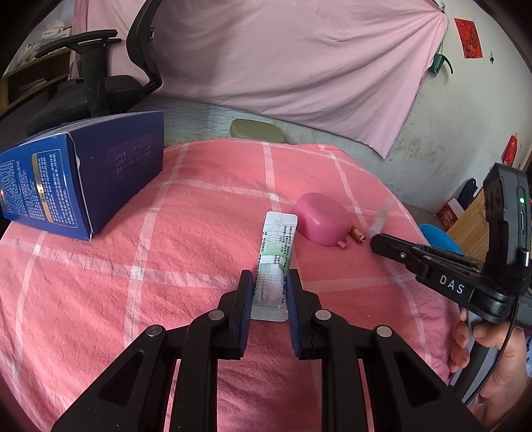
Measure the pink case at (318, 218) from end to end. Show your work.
Physical size: about 5.5 cm
Edge pixels: (295, 205), (350, 236)
Size in the image = sqrt((350 - 295)^2 + (236 - 205)^2) = 63 px
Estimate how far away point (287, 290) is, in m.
0.101
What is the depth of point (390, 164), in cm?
115.2
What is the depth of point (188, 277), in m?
0.109
